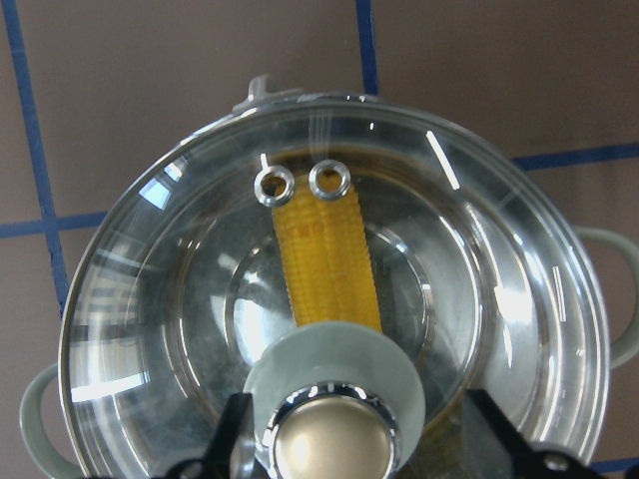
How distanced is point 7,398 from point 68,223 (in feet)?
0.486

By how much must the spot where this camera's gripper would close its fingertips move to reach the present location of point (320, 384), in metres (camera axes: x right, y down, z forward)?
(-0.012, -0.006, 0.008)

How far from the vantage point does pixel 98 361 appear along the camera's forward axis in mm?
211

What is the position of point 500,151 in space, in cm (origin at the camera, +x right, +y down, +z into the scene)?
(12.2, -5.9, 32.1)

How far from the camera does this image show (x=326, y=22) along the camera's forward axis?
1.021 ft

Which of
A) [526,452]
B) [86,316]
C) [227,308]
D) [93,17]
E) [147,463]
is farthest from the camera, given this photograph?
[93,17]

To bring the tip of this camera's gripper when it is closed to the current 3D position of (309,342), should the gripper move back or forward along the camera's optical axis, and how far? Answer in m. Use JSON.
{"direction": "forward", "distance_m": 0.024}

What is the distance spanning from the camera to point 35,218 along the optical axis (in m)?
0.331

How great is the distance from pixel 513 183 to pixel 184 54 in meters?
0.235

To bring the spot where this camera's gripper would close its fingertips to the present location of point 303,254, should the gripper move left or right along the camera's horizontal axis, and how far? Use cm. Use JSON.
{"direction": "left", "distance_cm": 2.2}

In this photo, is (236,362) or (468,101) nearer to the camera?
(236,362)

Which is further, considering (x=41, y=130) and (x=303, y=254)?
(x=41, y=130)

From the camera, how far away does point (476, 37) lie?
0.311 metres

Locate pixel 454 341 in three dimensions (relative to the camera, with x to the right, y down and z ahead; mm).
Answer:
(79, 65, 282)

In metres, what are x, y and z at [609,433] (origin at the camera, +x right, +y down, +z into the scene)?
(0.216, 0.150, 0.348)

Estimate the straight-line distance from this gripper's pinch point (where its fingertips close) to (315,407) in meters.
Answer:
0.015

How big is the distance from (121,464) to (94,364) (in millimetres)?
50

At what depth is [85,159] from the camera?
0.325 m

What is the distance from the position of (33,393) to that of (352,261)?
0.547ft

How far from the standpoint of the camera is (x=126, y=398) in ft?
0.736

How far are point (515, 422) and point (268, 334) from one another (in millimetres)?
151

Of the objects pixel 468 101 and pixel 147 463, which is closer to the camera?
pixel 147 463

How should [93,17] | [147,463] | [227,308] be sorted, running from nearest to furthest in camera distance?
[147,463] → [227,308] → [93,17]

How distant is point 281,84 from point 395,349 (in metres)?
0.208

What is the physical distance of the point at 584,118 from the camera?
31.7 centimetres

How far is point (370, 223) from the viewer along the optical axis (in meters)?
0.280

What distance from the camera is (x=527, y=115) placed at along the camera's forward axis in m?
0.317
